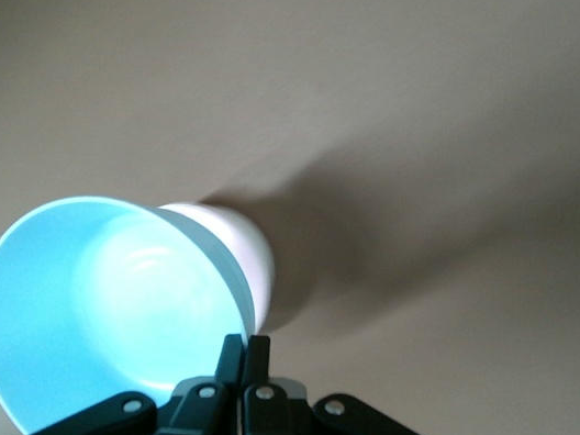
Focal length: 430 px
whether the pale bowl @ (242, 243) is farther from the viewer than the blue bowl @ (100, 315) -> yes
